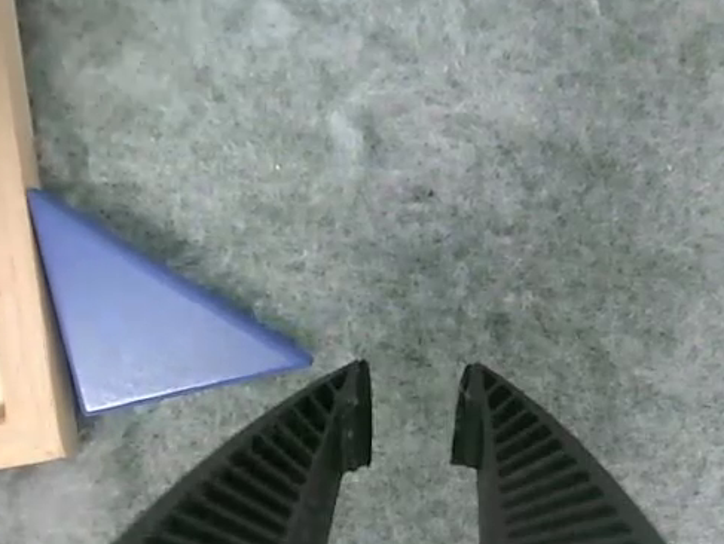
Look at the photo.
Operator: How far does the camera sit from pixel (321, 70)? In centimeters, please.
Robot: ~15.3 centimeters
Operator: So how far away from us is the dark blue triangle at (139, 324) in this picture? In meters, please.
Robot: ~0.143 meters
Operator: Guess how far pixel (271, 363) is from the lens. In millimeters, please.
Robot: ~144 millimeters
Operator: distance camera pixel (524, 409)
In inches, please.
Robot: ~4.4 inches
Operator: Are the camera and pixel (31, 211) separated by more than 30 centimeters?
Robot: No
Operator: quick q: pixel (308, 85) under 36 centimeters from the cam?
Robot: Yes
